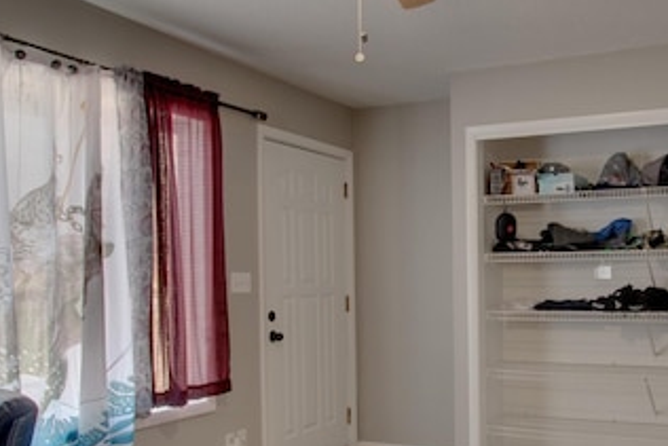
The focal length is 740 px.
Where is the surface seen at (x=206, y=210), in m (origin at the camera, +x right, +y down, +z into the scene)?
(-0.66, -0.06, 4.08)

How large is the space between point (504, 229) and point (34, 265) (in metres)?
2.74

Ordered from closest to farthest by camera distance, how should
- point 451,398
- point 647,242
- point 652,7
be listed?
point 652,7, point 647,242, point 451,398

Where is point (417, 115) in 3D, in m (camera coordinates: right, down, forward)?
(0.61, -0.76, 5.38)

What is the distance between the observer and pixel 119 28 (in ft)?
12.5

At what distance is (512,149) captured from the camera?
4.94m

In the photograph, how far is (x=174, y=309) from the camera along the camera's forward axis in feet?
12.4

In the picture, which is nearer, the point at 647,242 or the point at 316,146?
the point at 647,242

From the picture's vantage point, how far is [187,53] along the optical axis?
4.19 m

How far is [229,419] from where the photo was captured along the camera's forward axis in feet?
13.9

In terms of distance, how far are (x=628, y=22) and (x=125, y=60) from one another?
2473mm

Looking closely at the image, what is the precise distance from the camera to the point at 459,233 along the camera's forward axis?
14.8 ft

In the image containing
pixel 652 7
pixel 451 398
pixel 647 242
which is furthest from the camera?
pixel 451 398

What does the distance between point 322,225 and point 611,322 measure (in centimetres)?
207

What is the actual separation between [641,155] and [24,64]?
11.1 ft

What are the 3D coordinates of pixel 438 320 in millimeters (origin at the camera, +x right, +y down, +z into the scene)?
(747, 691, 5182)

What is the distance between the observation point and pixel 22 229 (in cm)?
323

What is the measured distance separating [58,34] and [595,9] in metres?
2.44

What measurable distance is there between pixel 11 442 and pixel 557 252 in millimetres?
3365

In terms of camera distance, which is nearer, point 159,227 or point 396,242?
point 159,227

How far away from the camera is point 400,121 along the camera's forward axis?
17.9 ft

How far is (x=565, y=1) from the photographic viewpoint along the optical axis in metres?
3.44

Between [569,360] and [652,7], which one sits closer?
[652,7]
